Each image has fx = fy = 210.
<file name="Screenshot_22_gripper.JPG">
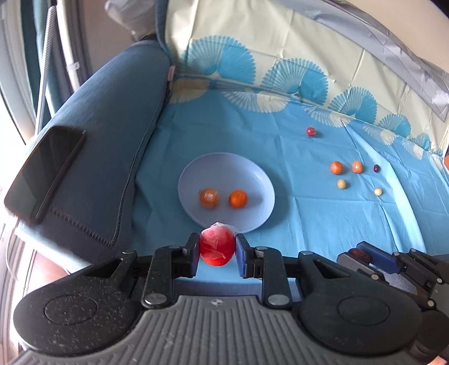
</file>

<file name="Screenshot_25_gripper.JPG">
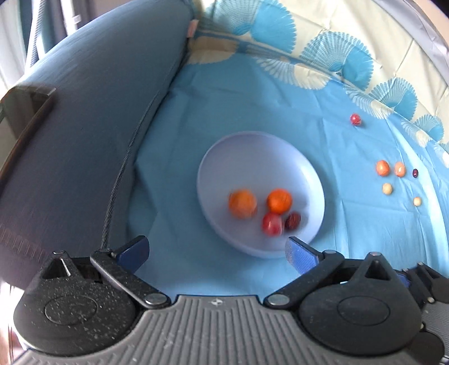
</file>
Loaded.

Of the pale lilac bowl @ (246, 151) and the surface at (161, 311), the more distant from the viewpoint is the pale lilac bowl @ (246, 151).
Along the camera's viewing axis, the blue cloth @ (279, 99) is 17.0 inches out.
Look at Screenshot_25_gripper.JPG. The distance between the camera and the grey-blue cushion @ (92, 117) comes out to 7.1 inches.
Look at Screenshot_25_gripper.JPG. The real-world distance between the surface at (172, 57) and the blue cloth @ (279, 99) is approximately 10.0 inches.
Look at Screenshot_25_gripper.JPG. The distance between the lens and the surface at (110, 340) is 1.5 inches.
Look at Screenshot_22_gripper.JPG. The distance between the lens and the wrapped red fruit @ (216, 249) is 5.2 inches.
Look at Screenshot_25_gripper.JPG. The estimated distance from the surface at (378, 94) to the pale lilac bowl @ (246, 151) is 24.2 inches.
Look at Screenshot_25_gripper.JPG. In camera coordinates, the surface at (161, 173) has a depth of 11.5 inches.
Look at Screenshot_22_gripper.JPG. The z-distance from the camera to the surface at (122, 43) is 27.8 inches.
